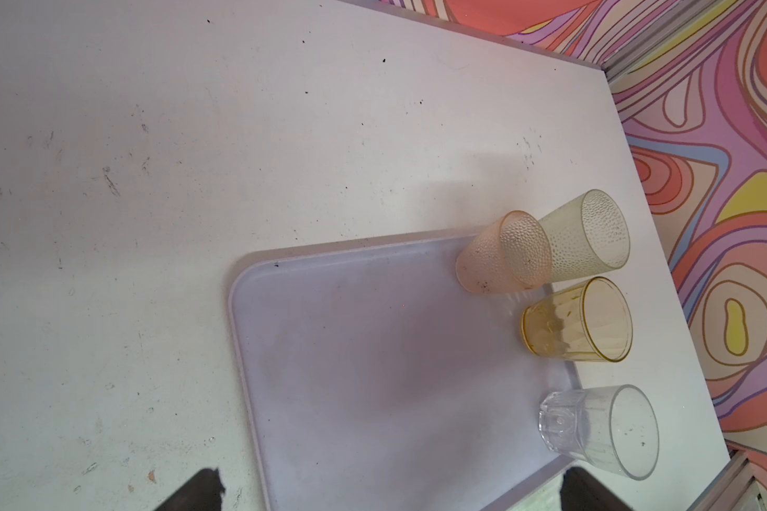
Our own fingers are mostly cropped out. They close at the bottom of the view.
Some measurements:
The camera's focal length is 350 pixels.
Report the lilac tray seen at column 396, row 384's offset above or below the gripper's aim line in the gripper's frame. down by 5.3 inches
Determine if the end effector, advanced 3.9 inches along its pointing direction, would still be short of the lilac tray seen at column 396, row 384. yes
